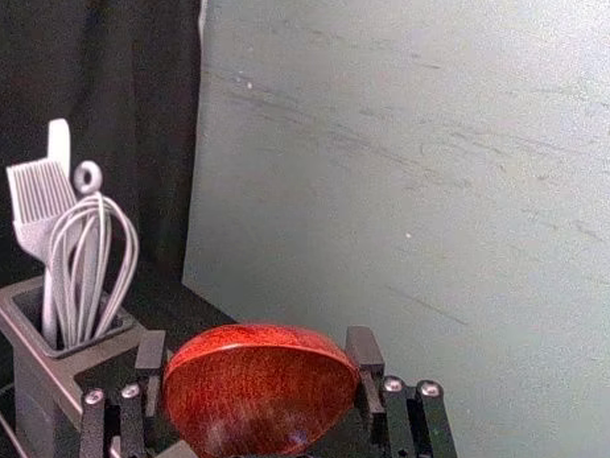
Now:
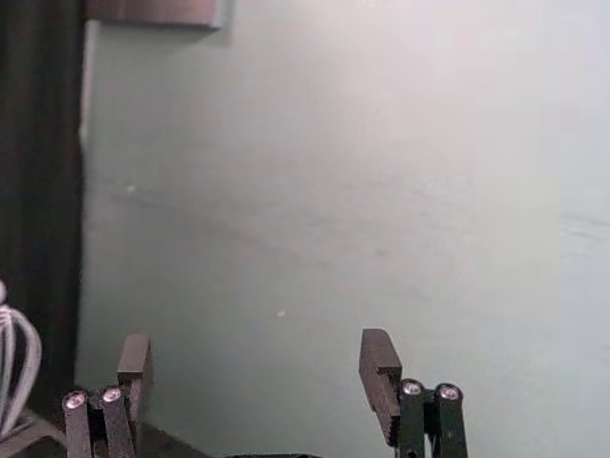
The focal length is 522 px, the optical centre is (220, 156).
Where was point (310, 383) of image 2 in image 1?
[431, 311]
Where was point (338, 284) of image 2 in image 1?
[480, 208]
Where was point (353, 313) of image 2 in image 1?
[492, 243]
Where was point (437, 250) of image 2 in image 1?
out of view
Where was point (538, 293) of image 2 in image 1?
out of view
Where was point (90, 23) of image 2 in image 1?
out of view
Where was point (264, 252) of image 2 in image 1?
[393, 165]
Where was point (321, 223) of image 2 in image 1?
[468, 137]
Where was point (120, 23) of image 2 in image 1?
out of view
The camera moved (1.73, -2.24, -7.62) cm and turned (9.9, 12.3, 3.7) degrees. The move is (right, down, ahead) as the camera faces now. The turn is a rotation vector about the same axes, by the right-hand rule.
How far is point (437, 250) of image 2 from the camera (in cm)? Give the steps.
Match in image 1: out of view, so can't triangulate
Estimated depth ≈ 70.5 cm
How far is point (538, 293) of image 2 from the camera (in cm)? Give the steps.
Match in image 1: out of view, so can't triangulate
Estimated depth ≈ 65.1 cm
